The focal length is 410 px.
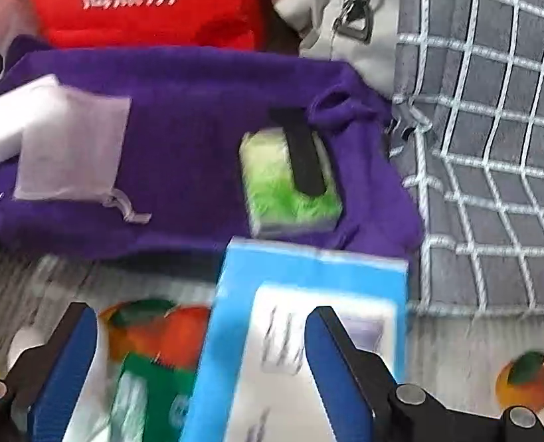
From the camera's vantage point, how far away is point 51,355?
0.079 metres

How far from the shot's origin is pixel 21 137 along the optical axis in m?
0.281

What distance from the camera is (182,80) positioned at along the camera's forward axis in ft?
1.149

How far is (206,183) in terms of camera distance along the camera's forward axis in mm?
284

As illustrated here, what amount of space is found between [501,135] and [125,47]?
0.340 m

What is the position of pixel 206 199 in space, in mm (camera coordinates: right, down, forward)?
(-44, -14, 274)

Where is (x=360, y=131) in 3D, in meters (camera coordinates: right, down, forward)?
(0.064, -0.063, 0.283)

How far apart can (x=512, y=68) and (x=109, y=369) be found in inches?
13.31

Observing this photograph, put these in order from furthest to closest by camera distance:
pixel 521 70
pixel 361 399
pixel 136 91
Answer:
pixel 136 91 → pixel 521 70 → pixel 361 399

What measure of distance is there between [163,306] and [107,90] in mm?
227

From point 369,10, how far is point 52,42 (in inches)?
12.53

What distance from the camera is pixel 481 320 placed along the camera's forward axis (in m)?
0.233

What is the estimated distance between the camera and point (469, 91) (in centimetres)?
26.6

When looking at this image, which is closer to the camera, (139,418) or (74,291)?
(139,418)

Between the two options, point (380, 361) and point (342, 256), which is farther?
point (342, 256)

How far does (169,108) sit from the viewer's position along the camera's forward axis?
1.099 ft

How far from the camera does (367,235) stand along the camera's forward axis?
219 mm
